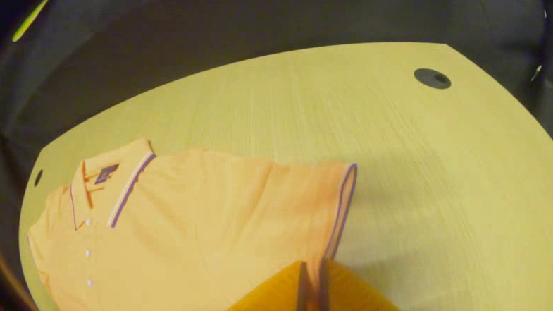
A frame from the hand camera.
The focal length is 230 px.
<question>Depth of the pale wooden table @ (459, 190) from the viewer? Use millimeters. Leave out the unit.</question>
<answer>139</answer>
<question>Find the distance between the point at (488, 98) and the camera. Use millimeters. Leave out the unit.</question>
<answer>203</answer>
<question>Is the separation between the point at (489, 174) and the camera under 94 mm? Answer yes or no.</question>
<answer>no</answer>
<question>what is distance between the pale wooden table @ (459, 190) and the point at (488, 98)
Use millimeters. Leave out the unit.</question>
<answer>205</answer>
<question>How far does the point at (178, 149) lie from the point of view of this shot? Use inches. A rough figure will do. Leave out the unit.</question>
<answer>10</answer>
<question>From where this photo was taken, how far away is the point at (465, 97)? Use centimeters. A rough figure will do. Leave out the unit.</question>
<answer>21</answer>
